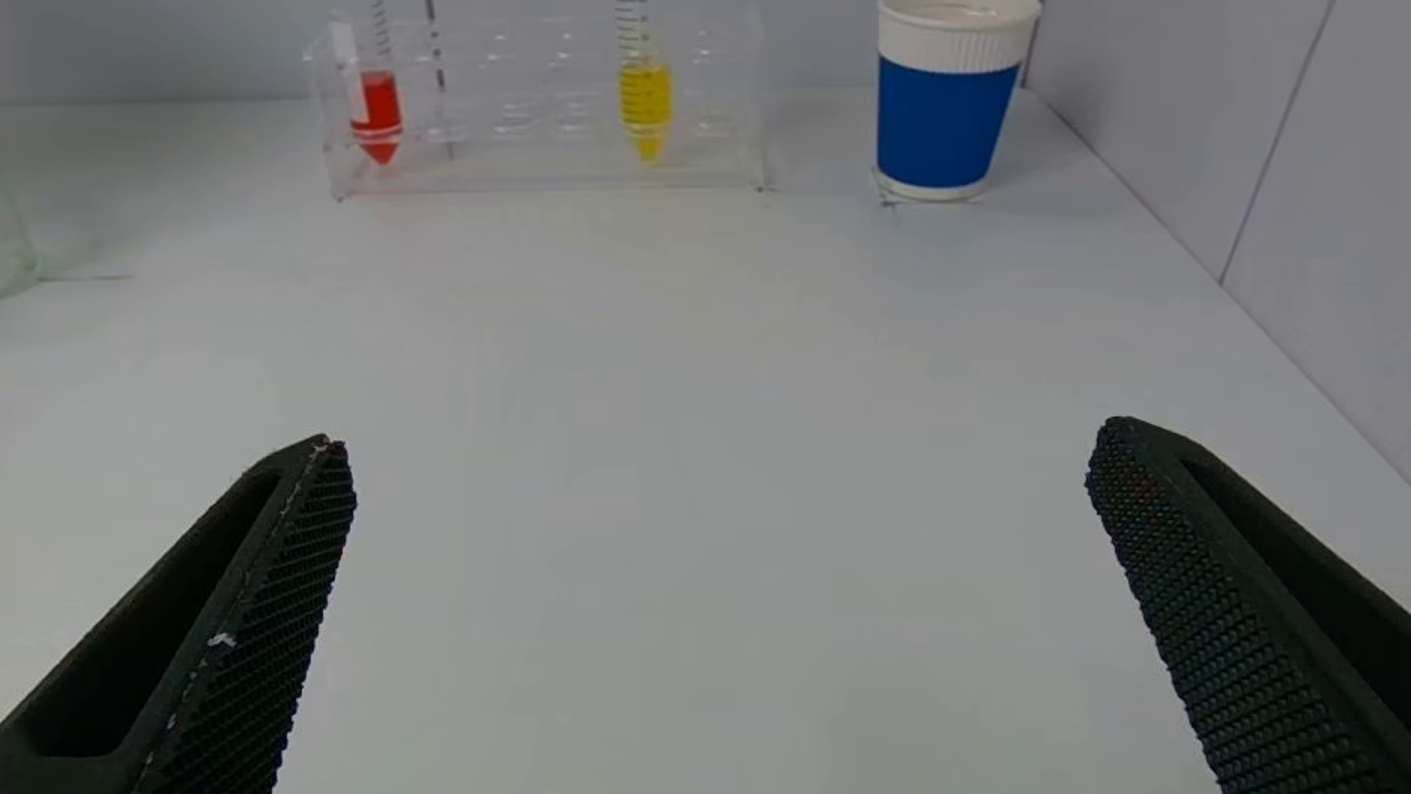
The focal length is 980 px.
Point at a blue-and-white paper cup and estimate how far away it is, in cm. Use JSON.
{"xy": [956, 24], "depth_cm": 44.9}
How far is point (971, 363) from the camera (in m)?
0.392
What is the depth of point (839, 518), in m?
0.322
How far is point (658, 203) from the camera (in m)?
0.518
